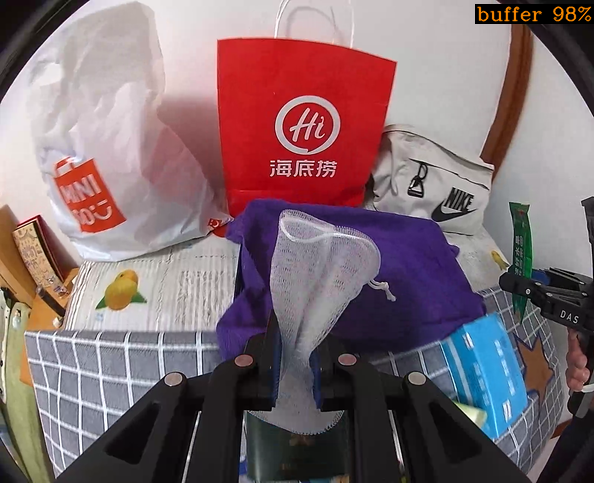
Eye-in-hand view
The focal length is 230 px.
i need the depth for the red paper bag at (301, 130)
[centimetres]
26.1

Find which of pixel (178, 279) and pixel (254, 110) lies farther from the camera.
pixel (178, 279)

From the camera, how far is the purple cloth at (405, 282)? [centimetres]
29.9

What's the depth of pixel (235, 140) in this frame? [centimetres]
26.1

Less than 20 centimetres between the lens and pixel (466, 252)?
nope

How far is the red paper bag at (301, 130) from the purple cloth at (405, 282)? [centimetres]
25.3

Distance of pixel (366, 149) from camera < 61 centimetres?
yep

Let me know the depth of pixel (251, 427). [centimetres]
12.9

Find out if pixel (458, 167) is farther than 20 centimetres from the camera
yep

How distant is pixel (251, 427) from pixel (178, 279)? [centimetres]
20.8

